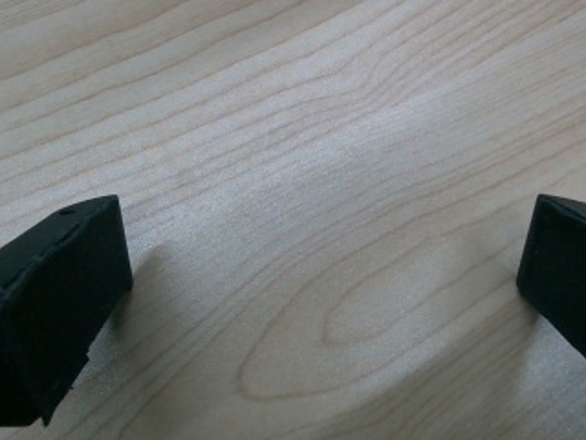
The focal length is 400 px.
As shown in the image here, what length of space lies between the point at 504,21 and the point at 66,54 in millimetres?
140

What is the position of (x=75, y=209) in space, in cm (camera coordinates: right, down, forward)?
(-4.2, -0.2, 7.7)

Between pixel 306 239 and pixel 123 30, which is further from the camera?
pixel 123 30

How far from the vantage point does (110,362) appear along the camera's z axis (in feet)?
0.30

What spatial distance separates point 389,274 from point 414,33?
80 millimetres

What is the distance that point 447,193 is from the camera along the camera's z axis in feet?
0.35

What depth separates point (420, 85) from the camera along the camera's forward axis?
119 millimetres

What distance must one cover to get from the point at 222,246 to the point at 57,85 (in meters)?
0.07

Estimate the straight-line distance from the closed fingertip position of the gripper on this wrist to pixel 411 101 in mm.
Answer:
44

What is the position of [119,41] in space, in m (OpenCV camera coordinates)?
(-0.054, -0.056, 0.124)

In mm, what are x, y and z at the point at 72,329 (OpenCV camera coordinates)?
(-37, 19, 67)

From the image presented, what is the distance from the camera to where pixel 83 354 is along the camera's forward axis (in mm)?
70

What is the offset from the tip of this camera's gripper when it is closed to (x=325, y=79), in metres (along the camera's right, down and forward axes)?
(-0.001, -0.044, 0.008)

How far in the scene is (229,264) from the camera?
0.10 m

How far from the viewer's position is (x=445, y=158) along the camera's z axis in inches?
4.34

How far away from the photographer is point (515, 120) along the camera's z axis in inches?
4.53

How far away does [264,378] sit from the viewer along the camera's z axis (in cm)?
8.9

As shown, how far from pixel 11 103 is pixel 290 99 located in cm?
8.1

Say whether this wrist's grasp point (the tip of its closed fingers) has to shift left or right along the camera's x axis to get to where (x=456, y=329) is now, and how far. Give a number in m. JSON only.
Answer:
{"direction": "right", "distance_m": 0.028}

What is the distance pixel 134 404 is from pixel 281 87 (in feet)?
0.30

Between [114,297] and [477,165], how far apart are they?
0.10 meters

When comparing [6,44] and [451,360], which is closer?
[451,360]

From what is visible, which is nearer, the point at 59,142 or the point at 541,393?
the point at 541,393

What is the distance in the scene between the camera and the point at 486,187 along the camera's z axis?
10.7 cm

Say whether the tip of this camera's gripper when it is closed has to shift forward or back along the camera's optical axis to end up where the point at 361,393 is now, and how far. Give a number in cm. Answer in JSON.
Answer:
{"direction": "back", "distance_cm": 2.4}
